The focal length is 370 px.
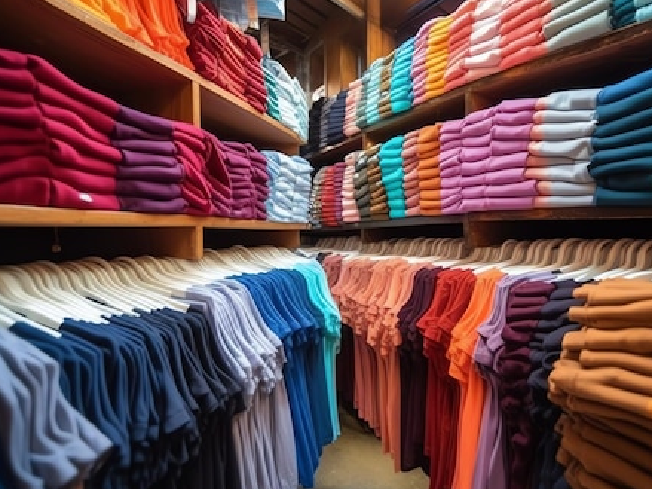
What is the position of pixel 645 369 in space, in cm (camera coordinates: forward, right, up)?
(54, 50, -20)

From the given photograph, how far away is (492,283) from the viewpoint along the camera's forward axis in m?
1.06

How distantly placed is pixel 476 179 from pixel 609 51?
588 mm

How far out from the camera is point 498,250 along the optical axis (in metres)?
1.45

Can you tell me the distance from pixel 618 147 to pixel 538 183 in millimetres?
270

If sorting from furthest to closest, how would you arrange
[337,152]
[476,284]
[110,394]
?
[337,152], [476,284], [110,394]

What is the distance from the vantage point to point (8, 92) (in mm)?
678

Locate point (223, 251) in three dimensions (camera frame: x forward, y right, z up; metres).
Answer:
(1.54, -0.40, -0.02)

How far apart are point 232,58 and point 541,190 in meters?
1.26

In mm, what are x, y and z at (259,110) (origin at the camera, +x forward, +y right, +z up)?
(1645, -287, 603)

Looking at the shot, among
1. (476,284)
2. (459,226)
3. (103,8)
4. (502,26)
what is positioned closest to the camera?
(103,8)

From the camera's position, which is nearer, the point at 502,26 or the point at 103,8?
the point at 103,8

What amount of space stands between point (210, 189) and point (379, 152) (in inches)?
43.8

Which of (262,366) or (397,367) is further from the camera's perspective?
(397,367)

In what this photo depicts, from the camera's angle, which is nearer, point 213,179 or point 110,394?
point 110,394

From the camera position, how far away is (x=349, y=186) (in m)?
2.40

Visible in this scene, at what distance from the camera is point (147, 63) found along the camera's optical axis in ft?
3.47

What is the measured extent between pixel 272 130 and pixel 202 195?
0.82m

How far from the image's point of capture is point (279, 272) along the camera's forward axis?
1323 mm

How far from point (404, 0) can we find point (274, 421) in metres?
2.80

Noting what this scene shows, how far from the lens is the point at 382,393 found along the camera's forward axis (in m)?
1.62

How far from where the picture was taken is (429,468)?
1378 mm

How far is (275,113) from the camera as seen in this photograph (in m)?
1.83
